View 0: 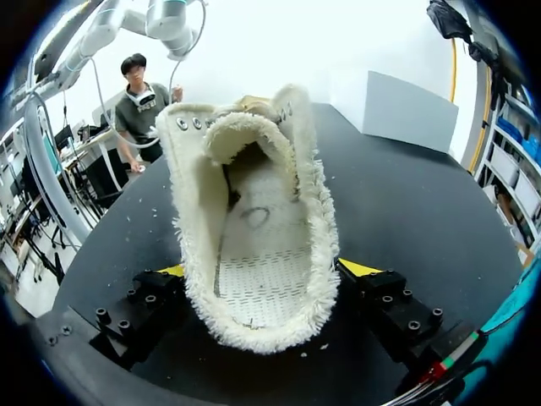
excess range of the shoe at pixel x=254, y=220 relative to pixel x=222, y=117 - 3.9cm
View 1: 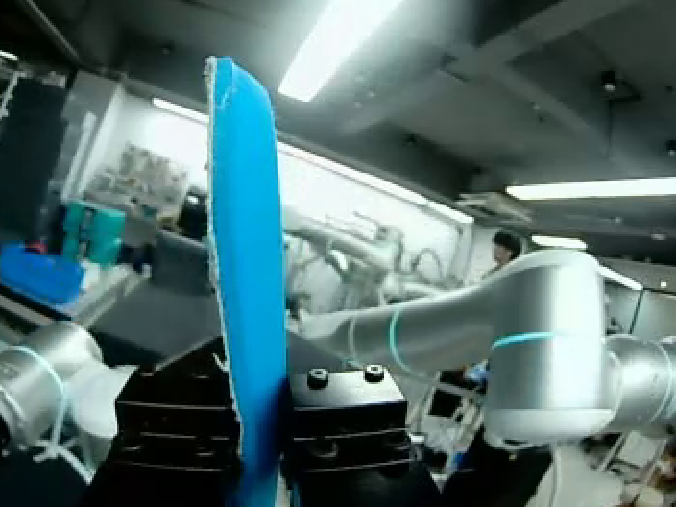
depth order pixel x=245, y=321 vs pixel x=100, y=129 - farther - Pixel x=100, y=129
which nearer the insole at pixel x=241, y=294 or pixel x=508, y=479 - The insole at pixel x=241, y=294
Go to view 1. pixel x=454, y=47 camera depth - 237.9cm
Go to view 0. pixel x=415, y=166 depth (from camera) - 22.5cm
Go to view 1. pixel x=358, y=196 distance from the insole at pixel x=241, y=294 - 439.7cm
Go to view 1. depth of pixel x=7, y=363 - 31.4cm
